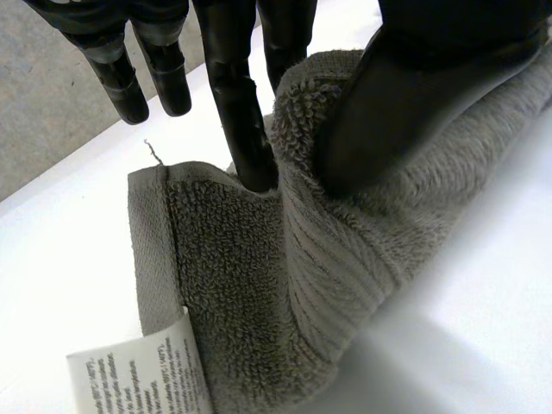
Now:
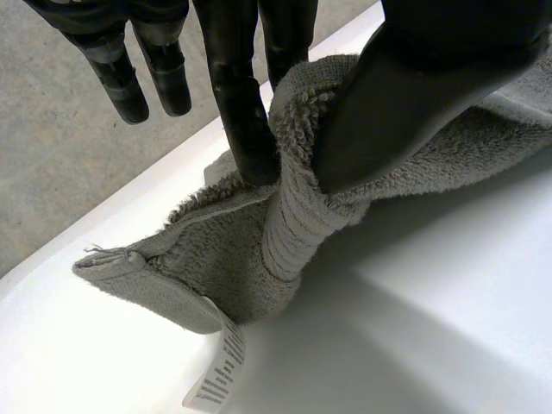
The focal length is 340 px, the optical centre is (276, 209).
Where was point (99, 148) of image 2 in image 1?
[57, 106]
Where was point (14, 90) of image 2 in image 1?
out of view
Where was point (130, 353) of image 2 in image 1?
[88, 289]
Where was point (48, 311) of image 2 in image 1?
[12, 259]
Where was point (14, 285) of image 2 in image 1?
out of view
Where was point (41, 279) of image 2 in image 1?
[3, 230]
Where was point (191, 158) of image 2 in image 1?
[150, 121]
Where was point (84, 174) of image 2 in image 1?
[43, 132]
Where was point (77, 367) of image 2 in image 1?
[41, 302]
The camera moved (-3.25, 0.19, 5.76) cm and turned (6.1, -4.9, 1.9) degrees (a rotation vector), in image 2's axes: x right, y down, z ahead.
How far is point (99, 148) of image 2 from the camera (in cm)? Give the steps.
In image 1: (57, 106)
Lens distortion: small
Without the rotation = (57, 106) rotated by (-6.1, 4.9, -1.9) degrees = (98, 155)
Shift in y = 155 - 148 = 7 px, too small to triangulate
Depth by eye: about 63.6 cm
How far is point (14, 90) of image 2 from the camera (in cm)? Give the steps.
In image 1: out of view, so can't triangulate
Depth by eye: about 55.5 cm
